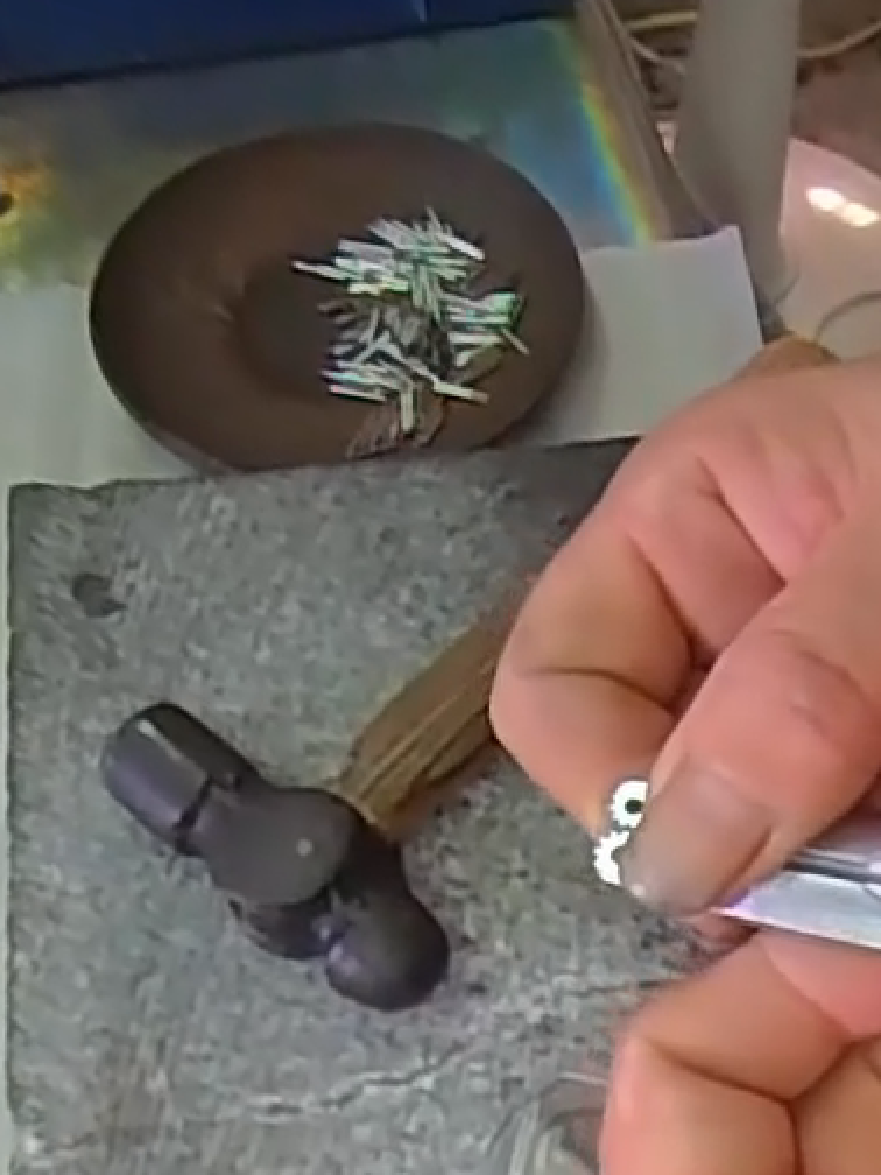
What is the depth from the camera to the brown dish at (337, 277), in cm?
38.4
